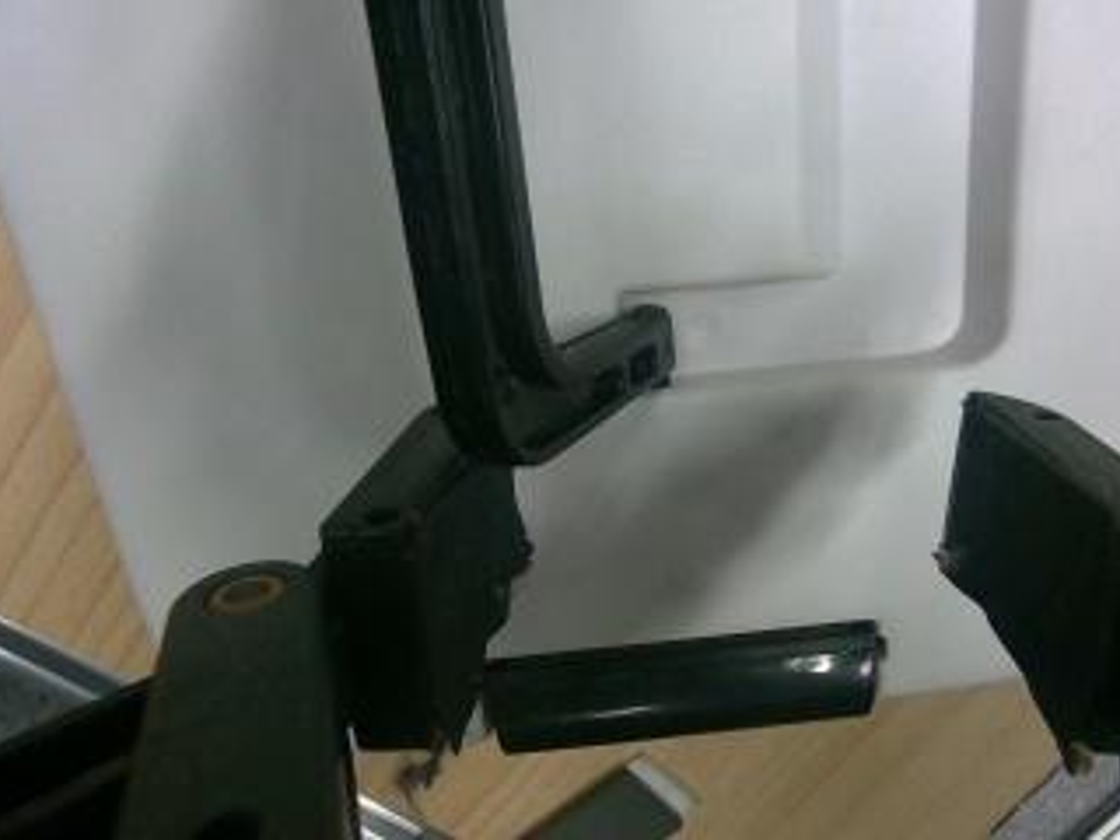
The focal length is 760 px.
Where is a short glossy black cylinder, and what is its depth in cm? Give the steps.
Position in the image: (684, 684)
Endpoints: (488, 708), (881, 665)
Apparent size = sqrt((881 - 488)^2 + (708 - 665)^2) = 395 px
Real size: about 6.9 cm
Distance from the camera = focal length * real size / apparent size = 760 * 6.9 / 395 = 13.3 cm
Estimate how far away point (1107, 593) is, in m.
0.070
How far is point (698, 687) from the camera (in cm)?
13.3
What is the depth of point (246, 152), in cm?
10.6
